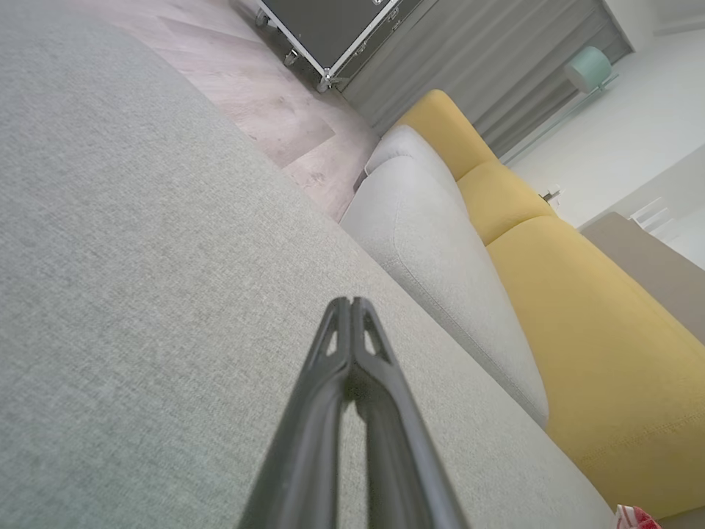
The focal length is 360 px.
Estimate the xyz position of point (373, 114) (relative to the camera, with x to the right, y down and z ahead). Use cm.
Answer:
(19.7, -142.9, 346.9)

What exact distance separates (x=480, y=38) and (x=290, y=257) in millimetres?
3623

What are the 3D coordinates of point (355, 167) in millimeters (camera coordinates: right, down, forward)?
(18, -580, 2167)

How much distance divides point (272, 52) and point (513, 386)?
2451mm

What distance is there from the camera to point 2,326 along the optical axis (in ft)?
0.38

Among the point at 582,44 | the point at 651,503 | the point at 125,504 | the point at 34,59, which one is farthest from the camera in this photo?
the point at 582,44

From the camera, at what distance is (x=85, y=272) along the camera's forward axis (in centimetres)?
14.9

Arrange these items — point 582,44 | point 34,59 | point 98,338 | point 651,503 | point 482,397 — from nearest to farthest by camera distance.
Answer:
point 98,338 → point 34,59 → point 482,397 → point 651,503 → point 582,44

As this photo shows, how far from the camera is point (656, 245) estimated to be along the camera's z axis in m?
1.40

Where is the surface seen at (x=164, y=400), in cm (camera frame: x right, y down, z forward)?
(-7.6, 5.5, 14.0)

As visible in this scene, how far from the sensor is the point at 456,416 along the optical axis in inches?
11.97

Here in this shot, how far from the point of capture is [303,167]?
60.26 inches

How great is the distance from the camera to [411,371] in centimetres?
29.9

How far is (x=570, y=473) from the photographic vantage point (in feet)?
1.58

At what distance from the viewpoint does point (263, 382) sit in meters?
0.18

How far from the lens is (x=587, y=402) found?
2.577 ft

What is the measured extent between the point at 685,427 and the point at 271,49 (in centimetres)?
269.3

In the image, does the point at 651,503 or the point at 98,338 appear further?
the point at 651,503

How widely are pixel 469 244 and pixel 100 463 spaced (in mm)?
1104

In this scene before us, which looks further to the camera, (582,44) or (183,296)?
(582,44)

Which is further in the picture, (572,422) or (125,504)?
(572,422)

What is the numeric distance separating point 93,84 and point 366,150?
251.3cm

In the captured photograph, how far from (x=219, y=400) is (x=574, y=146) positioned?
2.99 meters
